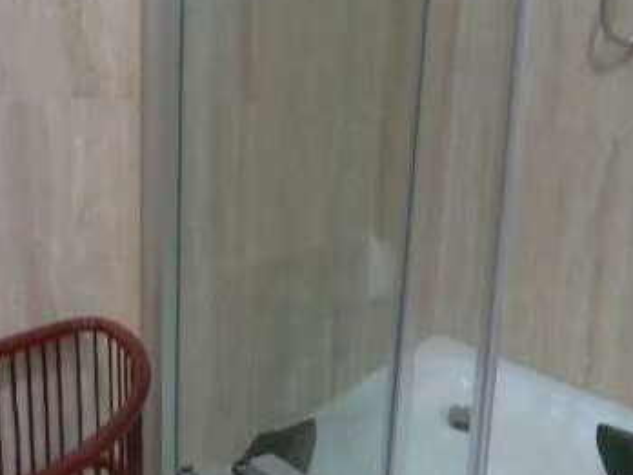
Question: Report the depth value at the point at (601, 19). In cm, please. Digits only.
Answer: 119.0

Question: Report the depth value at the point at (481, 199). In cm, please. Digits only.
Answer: 59.7

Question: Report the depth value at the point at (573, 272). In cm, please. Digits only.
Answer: 124.3

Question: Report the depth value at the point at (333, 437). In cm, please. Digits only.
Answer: 71.0

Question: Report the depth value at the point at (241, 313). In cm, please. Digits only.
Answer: 79.5

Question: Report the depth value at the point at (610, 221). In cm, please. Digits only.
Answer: 119.2

